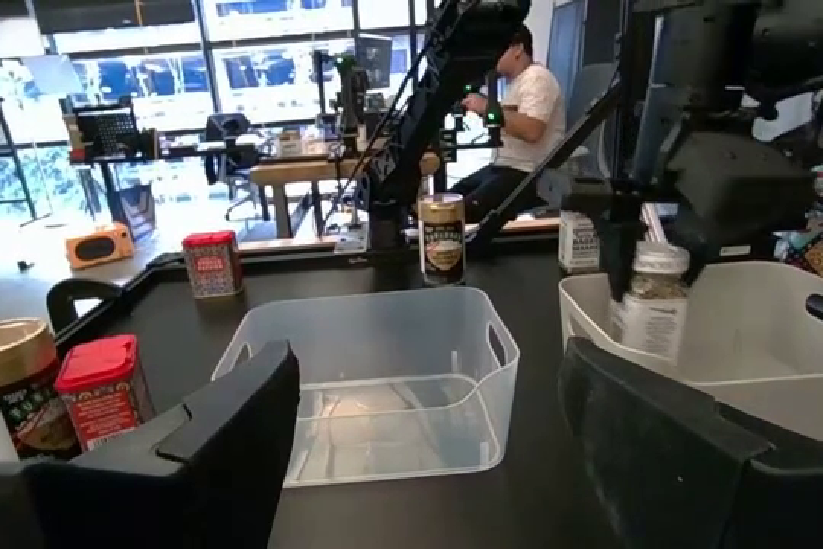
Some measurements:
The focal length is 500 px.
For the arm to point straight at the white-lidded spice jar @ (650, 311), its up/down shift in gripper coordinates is 0.07 metres down.
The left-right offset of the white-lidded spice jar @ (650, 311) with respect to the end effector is 0.16 metres right.
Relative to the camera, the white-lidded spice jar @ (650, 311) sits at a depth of 0.32 metres.
